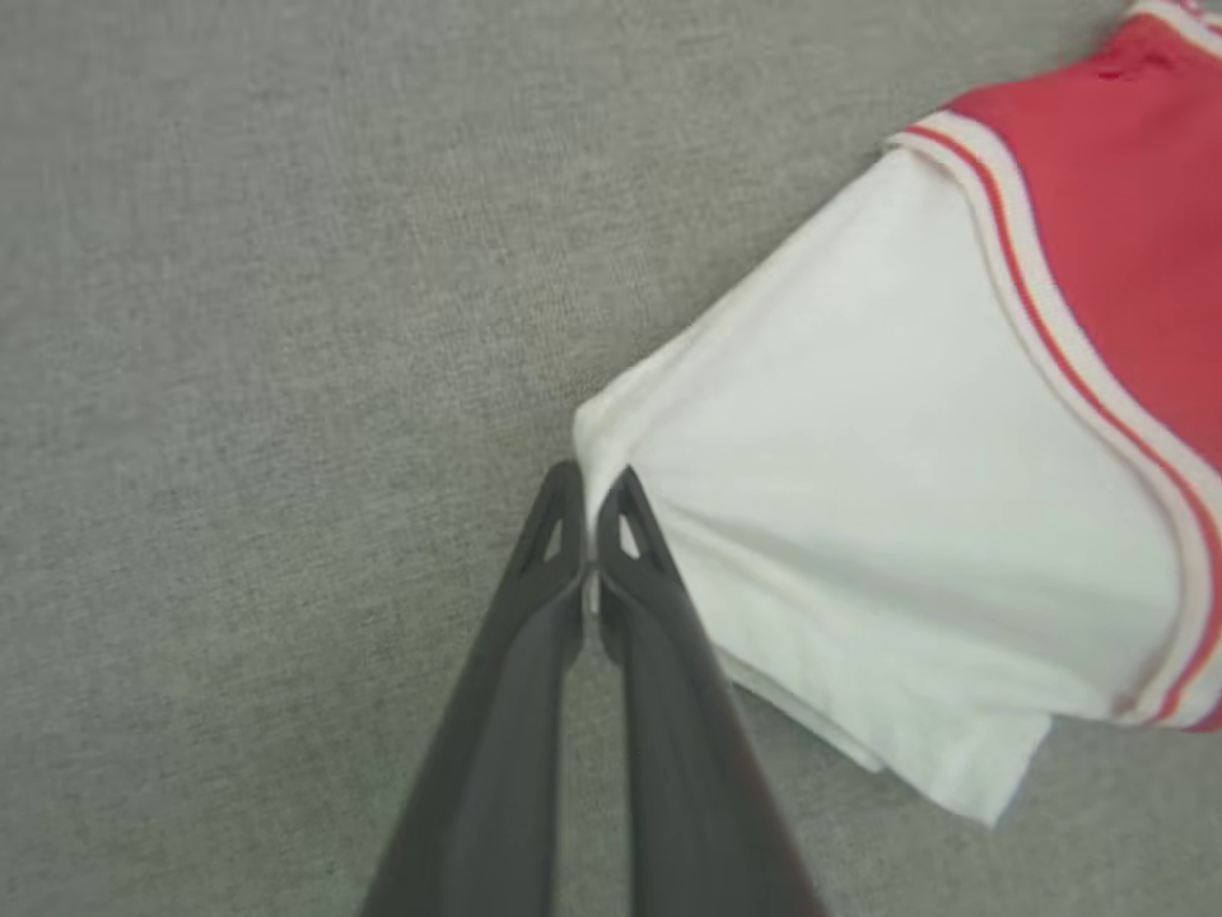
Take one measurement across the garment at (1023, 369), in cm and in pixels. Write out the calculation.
True size ≈ 14.4 cm
Endpoints: (929, 118), (1155, 721)
Size in pixels = √((1155 - 929)² + (721 - 118)²) = 644 px
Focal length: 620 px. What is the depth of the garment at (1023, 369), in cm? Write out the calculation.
Distance = focal length × true size / size in pixels = 620 × 14.4 / 644 = 13.9 cm
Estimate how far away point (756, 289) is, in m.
0.133
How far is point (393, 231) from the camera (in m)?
0.136
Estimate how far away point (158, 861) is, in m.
0.117
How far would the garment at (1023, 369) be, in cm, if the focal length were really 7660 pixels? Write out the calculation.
Distance = focal length × true size / size in pixels = 7660 × 14.4 / 644 = 171.3 cm
